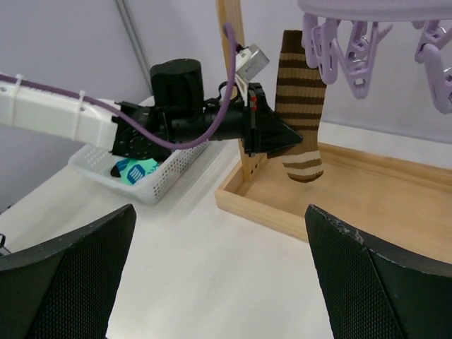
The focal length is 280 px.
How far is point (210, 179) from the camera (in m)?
0.693
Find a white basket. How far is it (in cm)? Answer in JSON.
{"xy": [93, 162], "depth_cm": 71.8}
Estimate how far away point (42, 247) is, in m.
0.089
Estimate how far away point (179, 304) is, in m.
0.475
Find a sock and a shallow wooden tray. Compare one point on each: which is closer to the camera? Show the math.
Sock: pixel (300, 86), depth: about 40.7 cm
Shallow wooden tray: pixel (396, 199), depth: about 55.0 cm
Depths: 40.7 < 55.0
Answer: sock
